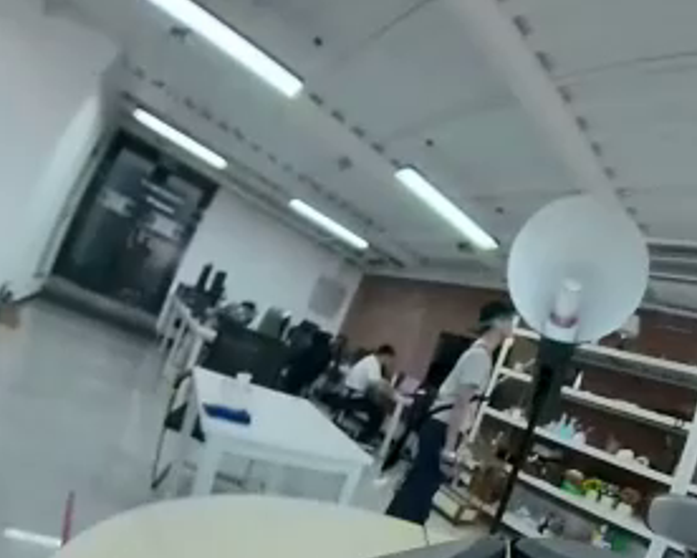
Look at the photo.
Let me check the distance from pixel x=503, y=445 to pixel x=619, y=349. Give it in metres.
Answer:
about 1.42 meters
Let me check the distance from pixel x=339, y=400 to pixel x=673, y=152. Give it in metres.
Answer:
about 4.09 meters
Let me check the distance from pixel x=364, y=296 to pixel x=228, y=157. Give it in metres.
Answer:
about 2.77 meters
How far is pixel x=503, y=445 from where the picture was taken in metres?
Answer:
about 3.04 meters
